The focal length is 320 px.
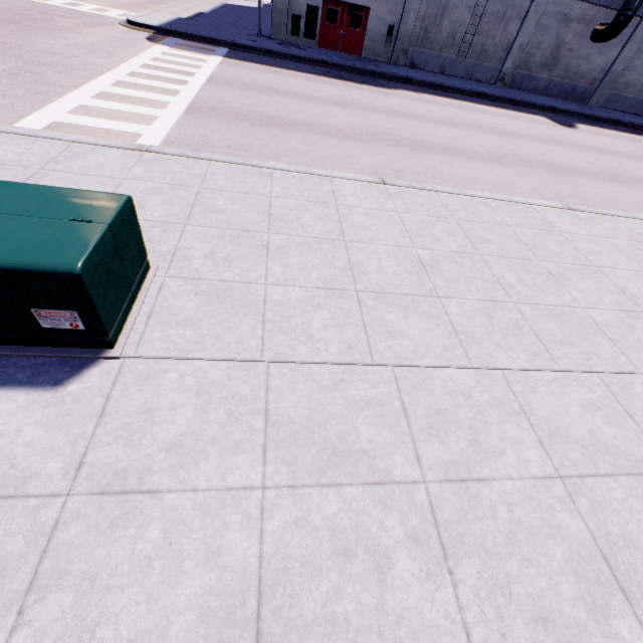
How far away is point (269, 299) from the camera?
4.09 m

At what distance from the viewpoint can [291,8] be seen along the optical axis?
773 inches

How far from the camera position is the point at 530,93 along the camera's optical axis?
23156 millimetres

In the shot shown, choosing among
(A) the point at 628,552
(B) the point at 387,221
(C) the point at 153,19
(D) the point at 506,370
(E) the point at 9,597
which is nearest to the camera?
(E) the point at 9,597

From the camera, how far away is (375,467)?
2867 mm

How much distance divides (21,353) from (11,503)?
1.38 metres

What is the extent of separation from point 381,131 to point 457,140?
10.3 ft

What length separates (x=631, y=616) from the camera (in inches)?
95.4

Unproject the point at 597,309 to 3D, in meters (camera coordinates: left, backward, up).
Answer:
(-4.46, -5.20, 0.19)

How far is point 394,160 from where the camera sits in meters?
9.30

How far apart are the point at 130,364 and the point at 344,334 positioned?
7.52 feet

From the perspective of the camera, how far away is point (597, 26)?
70.1 feet

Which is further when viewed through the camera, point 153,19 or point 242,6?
point 242,6

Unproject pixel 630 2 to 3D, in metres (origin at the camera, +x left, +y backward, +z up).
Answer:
(-18.68, -19.44, 19.29)

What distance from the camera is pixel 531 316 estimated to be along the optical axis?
4770 mm

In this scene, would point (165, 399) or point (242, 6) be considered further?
point (242, 6)

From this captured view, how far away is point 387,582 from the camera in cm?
232

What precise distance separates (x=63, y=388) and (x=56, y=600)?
159 centimetres

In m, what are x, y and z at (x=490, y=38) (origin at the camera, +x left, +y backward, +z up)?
(-11.30, -21.47, 18.89)

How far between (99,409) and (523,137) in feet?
59.6

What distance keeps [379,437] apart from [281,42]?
25.0m

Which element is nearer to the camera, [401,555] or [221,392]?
[401,555]

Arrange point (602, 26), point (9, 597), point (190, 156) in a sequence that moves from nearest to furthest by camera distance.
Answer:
point (9, 597) < point (190, 156) < point (602, 26)
